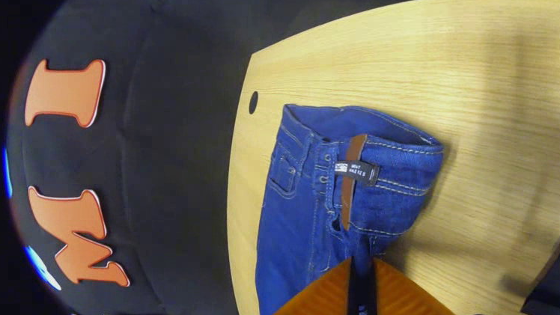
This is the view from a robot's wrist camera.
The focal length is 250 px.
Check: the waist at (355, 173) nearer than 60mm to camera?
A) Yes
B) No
B)
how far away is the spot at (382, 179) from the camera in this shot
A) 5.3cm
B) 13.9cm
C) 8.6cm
B)
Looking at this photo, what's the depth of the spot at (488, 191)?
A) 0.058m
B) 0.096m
B)
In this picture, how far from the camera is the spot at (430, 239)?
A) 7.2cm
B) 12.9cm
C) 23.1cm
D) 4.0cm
B)
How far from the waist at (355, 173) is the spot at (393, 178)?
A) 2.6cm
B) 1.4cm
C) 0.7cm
A)
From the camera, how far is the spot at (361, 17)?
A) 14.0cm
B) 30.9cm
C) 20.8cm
C)
